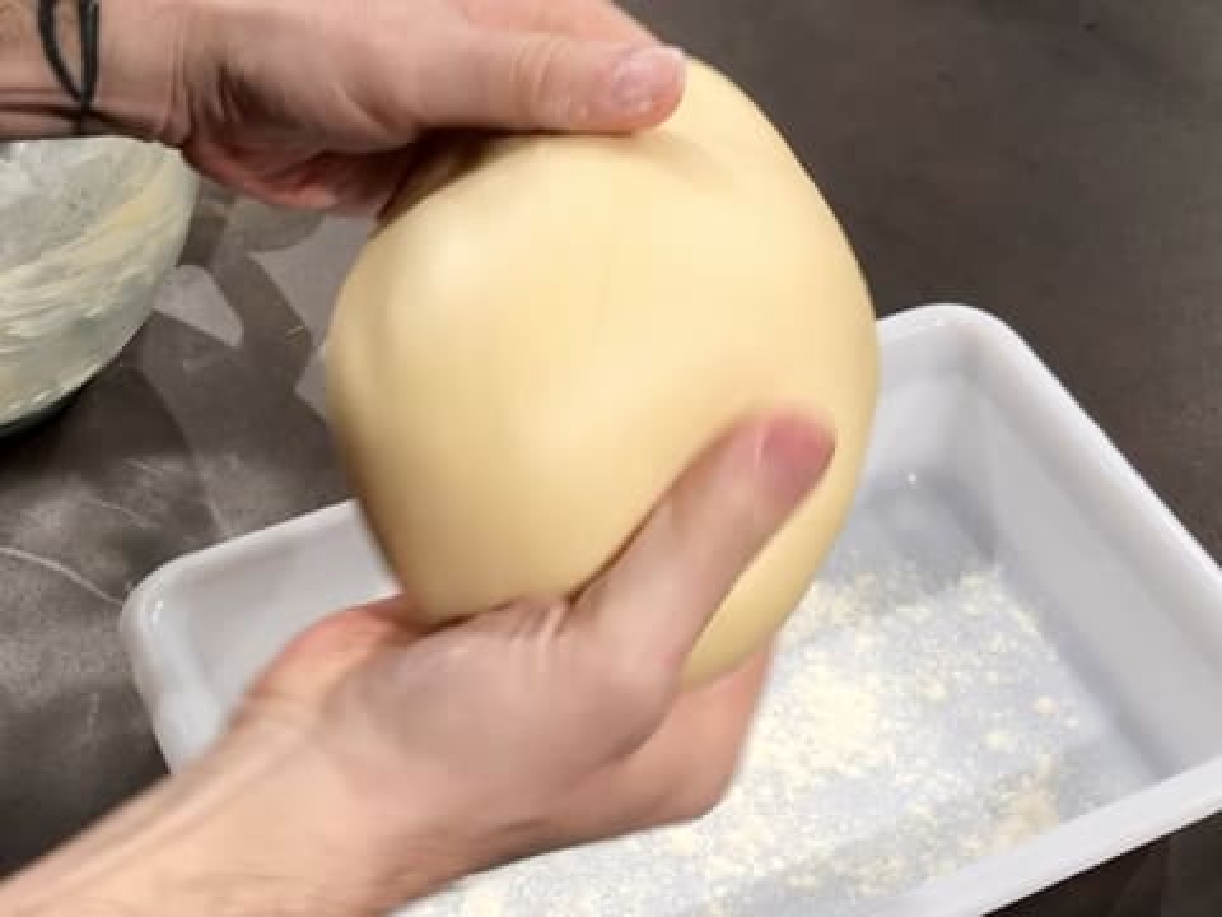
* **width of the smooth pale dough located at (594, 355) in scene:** 14 cm
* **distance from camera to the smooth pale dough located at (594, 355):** 67 cm
